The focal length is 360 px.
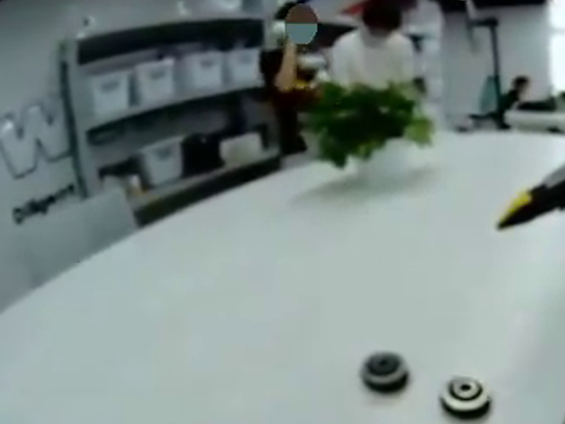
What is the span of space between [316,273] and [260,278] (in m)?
0.095

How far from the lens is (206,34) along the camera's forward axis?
8.120ft

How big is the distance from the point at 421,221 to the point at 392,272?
20.3 centimetres

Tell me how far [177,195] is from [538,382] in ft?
8.706

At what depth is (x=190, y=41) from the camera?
8.335 ft

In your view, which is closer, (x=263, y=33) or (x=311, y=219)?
(x=311, y=219)

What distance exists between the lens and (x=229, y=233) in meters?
0.855

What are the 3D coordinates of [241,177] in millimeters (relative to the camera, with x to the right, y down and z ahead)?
(-339, -285, 2942)

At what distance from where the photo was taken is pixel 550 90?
3635 millimetres

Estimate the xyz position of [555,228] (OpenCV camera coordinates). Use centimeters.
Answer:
(46.8, 1.2, 49.7)

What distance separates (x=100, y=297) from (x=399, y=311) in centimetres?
61.6

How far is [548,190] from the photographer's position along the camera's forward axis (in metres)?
0.274

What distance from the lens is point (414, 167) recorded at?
43.13 inches

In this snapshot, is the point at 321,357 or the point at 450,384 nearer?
the point at 450,384

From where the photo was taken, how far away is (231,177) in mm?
2884

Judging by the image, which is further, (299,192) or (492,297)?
(299,192)

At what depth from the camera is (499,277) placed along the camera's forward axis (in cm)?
40.5

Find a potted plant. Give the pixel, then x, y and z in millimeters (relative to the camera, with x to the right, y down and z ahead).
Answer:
[365,117], at (197, -241, 874)
